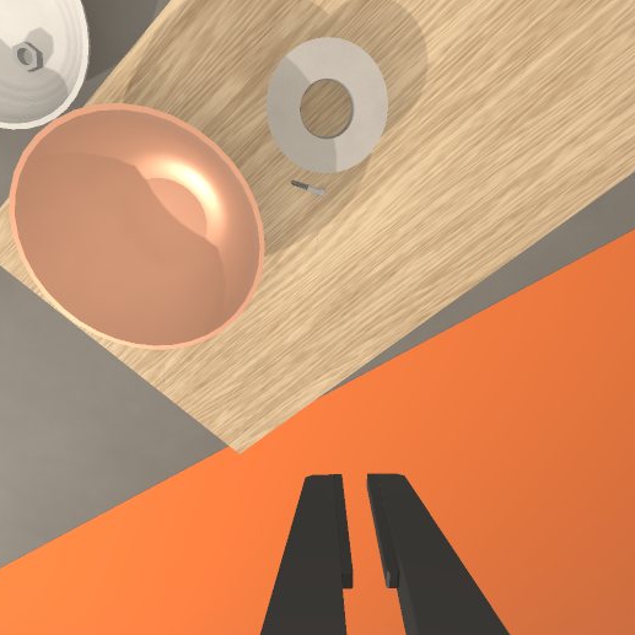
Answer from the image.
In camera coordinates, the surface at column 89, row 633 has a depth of 1717 mm.
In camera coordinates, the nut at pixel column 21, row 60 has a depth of 248 mm.
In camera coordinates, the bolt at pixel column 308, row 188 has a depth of 288 mm.
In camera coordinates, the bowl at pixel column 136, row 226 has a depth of 297 mm.
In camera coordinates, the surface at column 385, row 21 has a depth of 253 mm.
